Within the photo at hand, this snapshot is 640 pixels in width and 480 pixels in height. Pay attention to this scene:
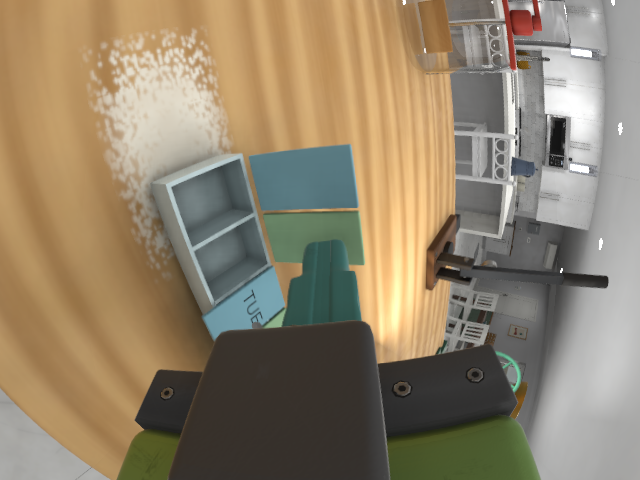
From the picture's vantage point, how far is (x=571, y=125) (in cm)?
325.0

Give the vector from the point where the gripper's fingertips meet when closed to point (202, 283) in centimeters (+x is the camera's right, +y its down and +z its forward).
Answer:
(-7.3, 1.3, 0.8)

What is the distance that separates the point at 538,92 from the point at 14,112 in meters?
5.57

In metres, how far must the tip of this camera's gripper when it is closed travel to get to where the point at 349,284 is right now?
0.04

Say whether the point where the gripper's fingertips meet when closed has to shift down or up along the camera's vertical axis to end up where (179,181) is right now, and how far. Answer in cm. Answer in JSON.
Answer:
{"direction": "up", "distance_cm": 4.3}

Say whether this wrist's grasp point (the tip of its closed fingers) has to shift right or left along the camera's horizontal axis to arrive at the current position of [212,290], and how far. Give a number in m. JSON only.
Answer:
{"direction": "left", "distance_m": 0.074}

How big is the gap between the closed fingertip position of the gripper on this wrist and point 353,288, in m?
0.05

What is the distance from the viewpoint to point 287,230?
18.8cm

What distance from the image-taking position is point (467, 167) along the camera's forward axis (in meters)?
2.57

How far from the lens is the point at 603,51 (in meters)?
2.20

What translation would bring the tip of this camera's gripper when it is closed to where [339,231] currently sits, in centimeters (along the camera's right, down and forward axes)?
(0.7, -1.7, 1.9)

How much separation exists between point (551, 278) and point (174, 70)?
64.9 centimetres

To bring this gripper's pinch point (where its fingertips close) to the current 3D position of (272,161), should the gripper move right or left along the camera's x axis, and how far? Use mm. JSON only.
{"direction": "left", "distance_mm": 31}

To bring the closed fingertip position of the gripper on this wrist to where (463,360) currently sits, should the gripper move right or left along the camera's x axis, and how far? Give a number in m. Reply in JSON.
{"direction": "right", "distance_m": 0.030}

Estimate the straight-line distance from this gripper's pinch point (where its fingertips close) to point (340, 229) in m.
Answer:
0.03

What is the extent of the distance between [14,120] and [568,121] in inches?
207.09

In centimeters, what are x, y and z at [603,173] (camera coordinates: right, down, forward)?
(422.4, -99.1, 302.6)

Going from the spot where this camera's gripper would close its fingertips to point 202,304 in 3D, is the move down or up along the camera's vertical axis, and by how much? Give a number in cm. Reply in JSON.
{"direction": "down", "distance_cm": 3.0}

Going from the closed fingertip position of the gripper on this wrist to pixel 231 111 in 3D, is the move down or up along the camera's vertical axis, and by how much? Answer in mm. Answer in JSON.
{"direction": "up", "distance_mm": 99}

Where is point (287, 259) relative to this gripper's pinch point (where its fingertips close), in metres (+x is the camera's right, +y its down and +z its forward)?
(-0.026, 0.001, 0.042)
